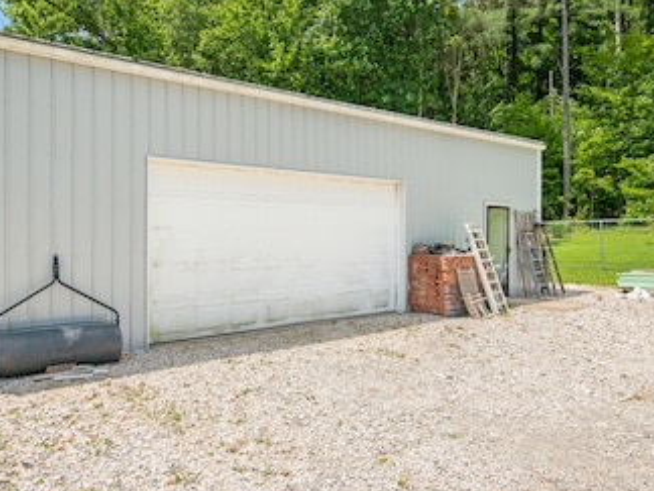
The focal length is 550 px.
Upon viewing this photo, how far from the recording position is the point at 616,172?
2151 centimetres

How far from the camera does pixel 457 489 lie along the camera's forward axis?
127 inches

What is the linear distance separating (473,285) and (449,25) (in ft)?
52.9

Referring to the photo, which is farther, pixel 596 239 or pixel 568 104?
pixel 568 104

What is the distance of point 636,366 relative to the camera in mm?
6241

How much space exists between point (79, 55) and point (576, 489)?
565 cm

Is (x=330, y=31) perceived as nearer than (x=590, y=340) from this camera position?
No

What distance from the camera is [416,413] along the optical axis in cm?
453

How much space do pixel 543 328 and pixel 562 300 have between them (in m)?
3.32

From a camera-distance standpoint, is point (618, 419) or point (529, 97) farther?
point (529, 97)

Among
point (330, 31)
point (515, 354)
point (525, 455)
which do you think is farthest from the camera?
point (330, 31)

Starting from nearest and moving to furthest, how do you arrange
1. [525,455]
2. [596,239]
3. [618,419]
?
[525,455], [618,419], [596,239]

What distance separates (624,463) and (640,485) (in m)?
0.33

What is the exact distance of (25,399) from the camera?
459cm

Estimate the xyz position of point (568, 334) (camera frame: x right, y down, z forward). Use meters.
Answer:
(3.31, 1.20, 7.89)

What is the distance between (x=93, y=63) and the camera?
5684 mm

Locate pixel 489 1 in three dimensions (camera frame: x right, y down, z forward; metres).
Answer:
(6.98, -10.62, 23.80)

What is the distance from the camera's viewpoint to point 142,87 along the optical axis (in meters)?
6.10

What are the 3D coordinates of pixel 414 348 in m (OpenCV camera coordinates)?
(1.05, 1.23, 6.85)

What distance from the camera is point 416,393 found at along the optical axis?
5.08 metres

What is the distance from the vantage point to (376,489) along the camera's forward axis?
3192mm

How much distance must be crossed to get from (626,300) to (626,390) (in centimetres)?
662

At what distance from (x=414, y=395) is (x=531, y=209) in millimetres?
8554
